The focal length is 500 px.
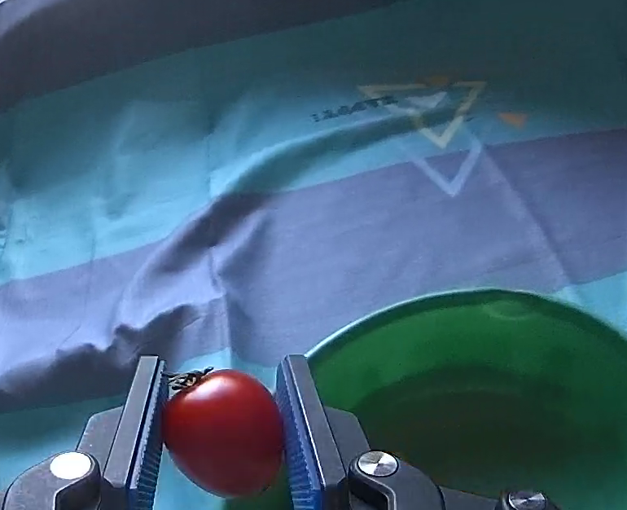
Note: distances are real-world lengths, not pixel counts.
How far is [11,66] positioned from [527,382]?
0.613m

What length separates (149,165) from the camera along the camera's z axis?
483 millimetres

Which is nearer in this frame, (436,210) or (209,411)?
(209,411)

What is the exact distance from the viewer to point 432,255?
35.4cm

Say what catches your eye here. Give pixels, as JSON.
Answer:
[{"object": "stem", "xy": [192, 382]}]

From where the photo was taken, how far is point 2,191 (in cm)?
49.3

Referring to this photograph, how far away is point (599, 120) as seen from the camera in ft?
1.460

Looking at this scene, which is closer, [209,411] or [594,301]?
[209,411]

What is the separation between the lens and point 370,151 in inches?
17.44

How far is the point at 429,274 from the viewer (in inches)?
13.49

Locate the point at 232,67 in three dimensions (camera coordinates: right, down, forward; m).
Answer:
(-0.086, -0.210, 0.530)

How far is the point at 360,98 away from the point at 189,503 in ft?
1.365

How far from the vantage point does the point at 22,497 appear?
0.205 feet

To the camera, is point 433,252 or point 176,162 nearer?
point 433,252

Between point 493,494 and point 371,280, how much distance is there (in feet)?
0.554

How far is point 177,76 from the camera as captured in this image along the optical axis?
52.4 centimetres

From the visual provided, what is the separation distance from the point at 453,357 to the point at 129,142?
0.399 meters

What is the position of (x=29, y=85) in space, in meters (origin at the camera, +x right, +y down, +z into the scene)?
(-0.332, -0.205, 0.505)
